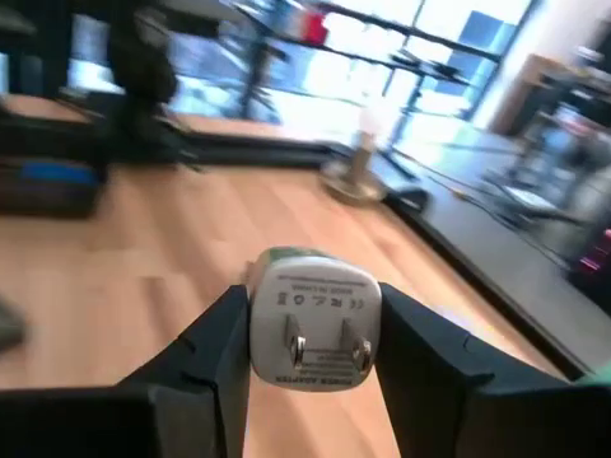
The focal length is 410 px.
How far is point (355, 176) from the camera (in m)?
0.644
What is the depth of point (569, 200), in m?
3.616
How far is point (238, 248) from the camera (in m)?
0.468
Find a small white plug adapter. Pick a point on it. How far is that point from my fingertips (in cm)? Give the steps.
Where the fingertips would meet: at (318, 298), depth ≈ 10.9 cm
Small white plug adapter: at (313, 319), depth ≈ 9.0 cm
Forward = object depth - fingertip depth = 9.0 - 10.9 = -1.9 cm
Right of the fingertips ≈ -0.3 cm
Down from the fingertips ≈ 0.2 cm
Distance = sqrt(forward^2 + right^2 + down^2) = sqrt((-1.9)^2 + (-0.3)^2 + 0.2^2) = 1.9 cm
